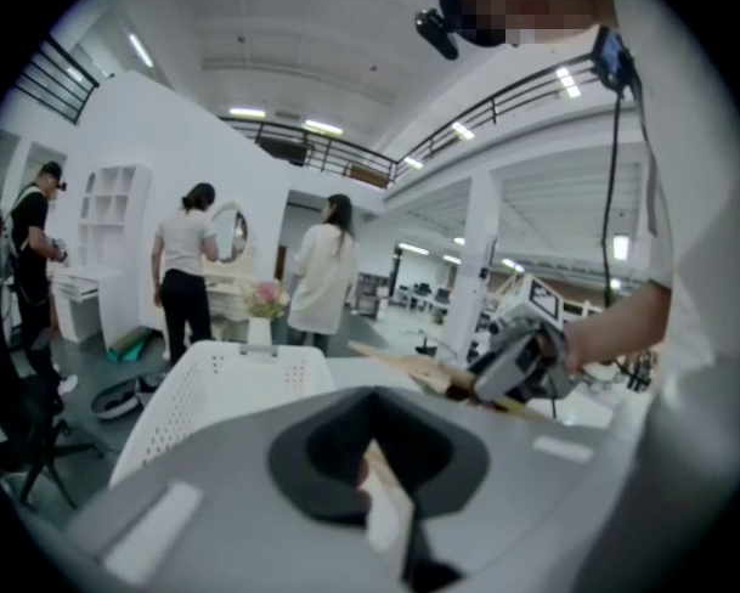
Does the point at (235, 323) sit beyond the 1 meter mark from the camera? (yes/no)
yes
Could you estimate how far the point at (342, 131) is from the camera (m)?
4.36 meters
Range to the point at (410, 192) (m)?
2.69 meters
Where along the depth axis is the point at (428, 204), counting from the camera (m)?
3.12 meters
